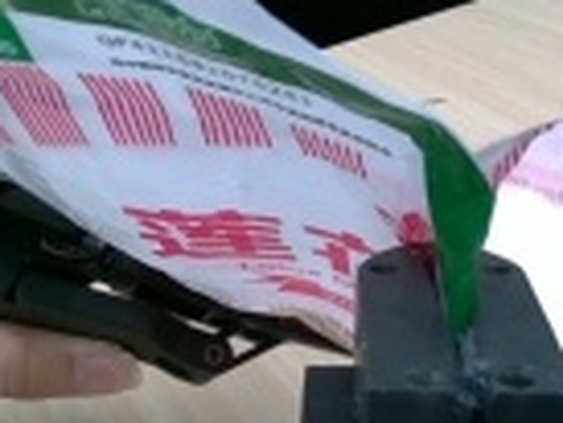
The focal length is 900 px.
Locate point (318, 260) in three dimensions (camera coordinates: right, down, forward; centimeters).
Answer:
(0.6, 0.8, 14.7)

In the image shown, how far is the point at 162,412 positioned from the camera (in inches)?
13.47

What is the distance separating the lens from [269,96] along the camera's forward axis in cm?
11.7

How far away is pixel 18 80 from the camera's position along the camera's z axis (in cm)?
11.9

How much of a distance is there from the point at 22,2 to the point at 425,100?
0.45 m

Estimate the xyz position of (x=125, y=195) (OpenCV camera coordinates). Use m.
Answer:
(-0.023, -0.002, 0.136)

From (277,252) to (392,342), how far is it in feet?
0.20

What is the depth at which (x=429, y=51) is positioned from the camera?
597 millimetres

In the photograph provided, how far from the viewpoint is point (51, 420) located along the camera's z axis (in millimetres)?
345

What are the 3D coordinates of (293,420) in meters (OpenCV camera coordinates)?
(0.005, 0.078, 0.330)

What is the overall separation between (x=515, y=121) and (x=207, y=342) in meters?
0.33

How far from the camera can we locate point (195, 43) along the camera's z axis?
0.11 m

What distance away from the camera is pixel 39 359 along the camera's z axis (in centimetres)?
22.8

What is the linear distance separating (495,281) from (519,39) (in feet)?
1.75

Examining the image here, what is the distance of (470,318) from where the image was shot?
8.9 cm

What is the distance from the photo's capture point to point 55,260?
21.2 cm
